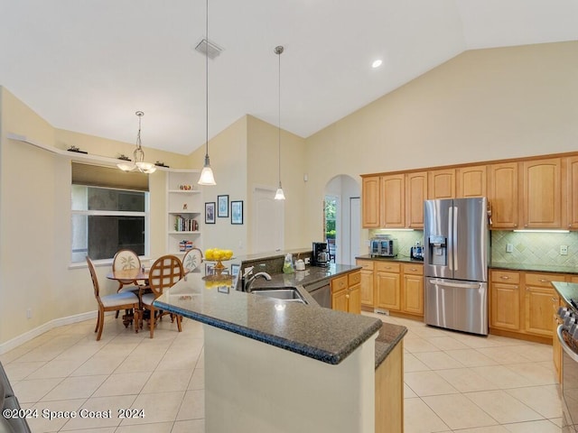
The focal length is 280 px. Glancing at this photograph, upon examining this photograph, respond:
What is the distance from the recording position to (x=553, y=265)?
3684 mm

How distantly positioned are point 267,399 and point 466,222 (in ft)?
11.6

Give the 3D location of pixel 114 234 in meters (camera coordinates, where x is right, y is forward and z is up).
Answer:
(-2.97, 4.77, -0.31)

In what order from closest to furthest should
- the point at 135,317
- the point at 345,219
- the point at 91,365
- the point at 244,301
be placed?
the point at 244,301 → the point at 91,365 → the point at 135,317 → the point at 345,219

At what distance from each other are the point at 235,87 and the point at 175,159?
2206 millimetres

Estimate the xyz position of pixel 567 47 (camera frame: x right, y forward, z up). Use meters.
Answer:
(3.60, 3.64, 2.19)

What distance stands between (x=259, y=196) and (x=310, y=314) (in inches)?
152

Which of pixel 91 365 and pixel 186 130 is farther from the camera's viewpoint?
pixel 186 130

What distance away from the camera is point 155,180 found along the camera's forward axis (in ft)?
17.1

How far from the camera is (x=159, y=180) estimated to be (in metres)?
5.26

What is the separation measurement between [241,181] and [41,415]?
348cm

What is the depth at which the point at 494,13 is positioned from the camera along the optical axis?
3416mm

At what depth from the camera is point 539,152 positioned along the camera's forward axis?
3.74 meters

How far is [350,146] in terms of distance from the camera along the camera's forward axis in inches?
212

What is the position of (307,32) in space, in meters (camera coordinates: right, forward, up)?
(0.22, 3.28, 2.15)

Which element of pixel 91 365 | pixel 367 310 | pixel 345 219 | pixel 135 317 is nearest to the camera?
pixel 91 365

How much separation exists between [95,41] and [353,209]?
229 inches

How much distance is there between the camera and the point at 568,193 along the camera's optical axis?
3387 millimetres

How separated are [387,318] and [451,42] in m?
4.17

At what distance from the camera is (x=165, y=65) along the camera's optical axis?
3.29 meters

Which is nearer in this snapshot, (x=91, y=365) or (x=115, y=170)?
(x=91, y=365)

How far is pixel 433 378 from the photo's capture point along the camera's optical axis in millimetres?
2691

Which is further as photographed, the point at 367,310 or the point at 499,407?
the point at 367,310
